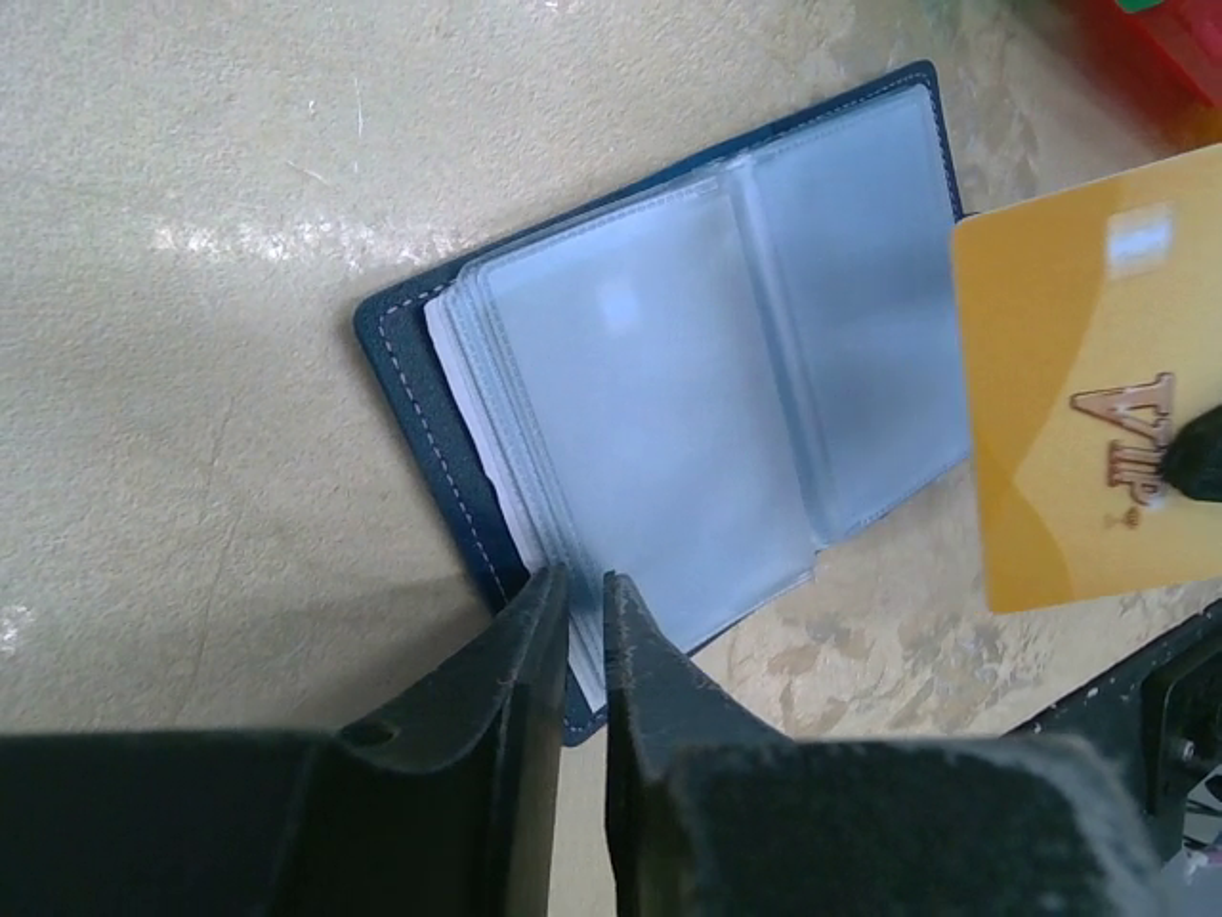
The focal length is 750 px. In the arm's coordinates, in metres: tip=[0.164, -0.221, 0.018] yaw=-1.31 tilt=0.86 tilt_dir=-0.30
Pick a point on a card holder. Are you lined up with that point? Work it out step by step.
Card holder: pixel (642, 386)
Going straight down, the gripper lands at: (582, 587)
Error right in the image ≈ 0.014 m
Error up in the image ≈ 0.040 m
Image right, in the arm's axes = (cos(yaw), sin(yaw)) = (cos(-1.31), sin(-1.31)) = (0.258, -0.966)
Image up, in the arm's axes = (-sin(yaw), cos(yaw)) = (0.966, 0.258)
Move = error right × image right + error up × image up = 0.014 × (0.258, -0.966) + 0.040 × (0.966, 0.258) = (0.042, -0.003) m
Goal = tip + move = (0.164, -0.221) + (0.042, -0.003) = (0.206, -0.224) m
Distance to move = √(0.042² + (-0.003)²) = 0.042 m
Lined up (within 0.02 m)? 0.042 ≥ 0.02, so no
